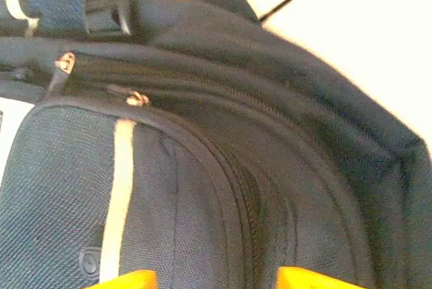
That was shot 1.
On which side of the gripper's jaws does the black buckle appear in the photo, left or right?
Left
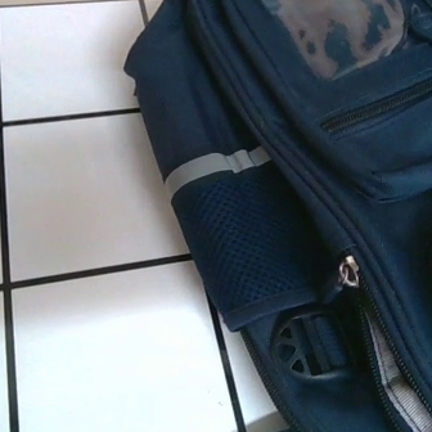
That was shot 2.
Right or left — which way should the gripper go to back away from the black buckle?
Left
